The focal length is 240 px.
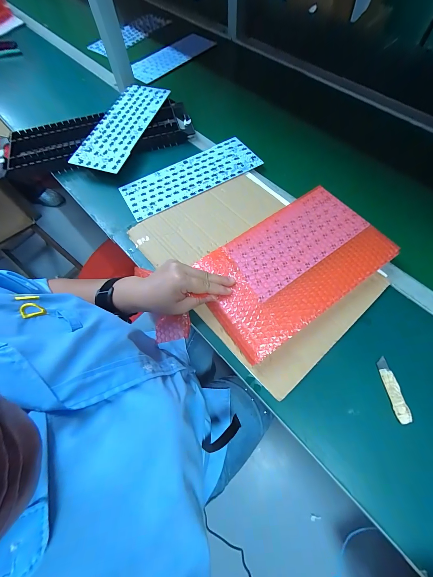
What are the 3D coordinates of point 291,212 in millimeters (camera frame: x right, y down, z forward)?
(141, -144, 455)

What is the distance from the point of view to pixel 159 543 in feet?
0.599

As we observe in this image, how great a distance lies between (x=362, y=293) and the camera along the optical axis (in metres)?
0.413

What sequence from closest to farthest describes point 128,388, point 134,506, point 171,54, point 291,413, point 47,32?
point 134,506
point 128,388
point 291,413
point 171,54
point 47,32

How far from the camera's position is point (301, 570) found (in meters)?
0.796

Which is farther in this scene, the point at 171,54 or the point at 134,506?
the point at 171,54

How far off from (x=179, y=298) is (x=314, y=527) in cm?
104.3

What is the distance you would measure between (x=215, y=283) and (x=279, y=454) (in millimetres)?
934

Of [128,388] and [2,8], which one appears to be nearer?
[128,388]

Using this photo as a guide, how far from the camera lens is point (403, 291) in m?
0.417

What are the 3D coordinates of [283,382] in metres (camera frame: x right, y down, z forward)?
(0.101, 0.142, 0.365)

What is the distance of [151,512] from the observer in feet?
0.617

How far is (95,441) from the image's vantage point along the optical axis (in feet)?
0.629

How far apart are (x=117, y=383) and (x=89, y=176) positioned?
1.746 feet

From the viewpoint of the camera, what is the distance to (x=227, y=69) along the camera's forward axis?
2.593ft

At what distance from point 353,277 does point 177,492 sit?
37.2 cm

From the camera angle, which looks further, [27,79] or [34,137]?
[27,79]

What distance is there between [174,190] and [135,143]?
0.540 feet

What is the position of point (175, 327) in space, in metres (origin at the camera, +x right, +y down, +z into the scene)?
(-0.068, 0.065, 0.399)

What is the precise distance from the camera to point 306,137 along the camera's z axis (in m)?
0.690

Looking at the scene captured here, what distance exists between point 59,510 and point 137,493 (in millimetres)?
53

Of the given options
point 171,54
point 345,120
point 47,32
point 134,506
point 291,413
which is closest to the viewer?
point 134,506

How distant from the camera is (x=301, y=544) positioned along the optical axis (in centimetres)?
83.6
